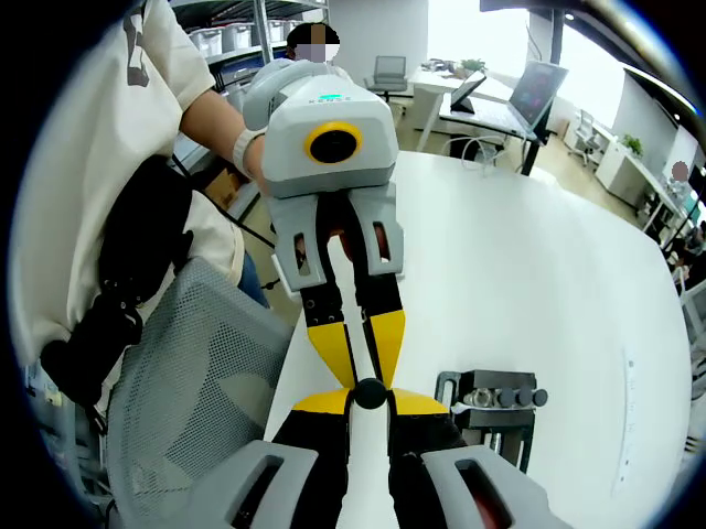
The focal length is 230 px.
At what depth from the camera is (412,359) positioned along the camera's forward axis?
26.1 centimetres

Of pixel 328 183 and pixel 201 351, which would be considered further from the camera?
pixel 201 351

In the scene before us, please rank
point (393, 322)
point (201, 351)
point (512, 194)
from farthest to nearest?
point (512, 194) → point (201, 351) → point (393, 322)

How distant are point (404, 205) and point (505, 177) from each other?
30.6 centimetres

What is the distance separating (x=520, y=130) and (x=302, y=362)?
0.696 metres

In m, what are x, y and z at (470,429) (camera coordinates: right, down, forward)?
(0.105, 0.150, 0.181)

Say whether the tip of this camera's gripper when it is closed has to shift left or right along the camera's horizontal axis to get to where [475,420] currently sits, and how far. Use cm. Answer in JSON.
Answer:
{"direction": "right", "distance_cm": 10.4}

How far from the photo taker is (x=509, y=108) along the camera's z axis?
52.4 centimetres

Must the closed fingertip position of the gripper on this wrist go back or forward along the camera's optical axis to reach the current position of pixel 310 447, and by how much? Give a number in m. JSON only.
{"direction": "back", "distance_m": 0.071}

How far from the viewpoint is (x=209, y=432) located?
190mm

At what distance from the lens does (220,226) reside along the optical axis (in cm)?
22.9

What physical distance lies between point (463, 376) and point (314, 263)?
0.206 meters

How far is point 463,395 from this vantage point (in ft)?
0.698

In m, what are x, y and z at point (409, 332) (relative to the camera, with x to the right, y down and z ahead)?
(0.056, 0.065, 0.281)

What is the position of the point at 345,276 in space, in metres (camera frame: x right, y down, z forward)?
(-0.027, -0.005, 0.330)

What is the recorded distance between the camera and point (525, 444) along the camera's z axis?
6.96 inches

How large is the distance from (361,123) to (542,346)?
33.9cm

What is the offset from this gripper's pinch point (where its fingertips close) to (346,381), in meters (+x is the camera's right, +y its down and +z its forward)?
(-0.014, -0.003, 0.001)

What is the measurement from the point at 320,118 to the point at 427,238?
30.6 centimetres

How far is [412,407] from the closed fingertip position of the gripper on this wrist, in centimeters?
4.4

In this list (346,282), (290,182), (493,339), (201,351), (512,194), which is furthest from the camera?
(512,194)

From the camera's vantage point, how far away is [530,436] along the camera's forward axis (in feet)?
0.591

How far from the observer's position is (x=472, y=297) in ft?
0.984

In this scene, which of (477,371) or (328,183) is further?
(477,371)

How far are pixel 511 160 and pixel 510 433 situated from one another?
2344 mm

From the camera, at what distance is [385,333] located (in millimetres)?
134

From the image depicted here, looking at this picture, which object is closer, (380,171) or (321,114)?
(321,114)
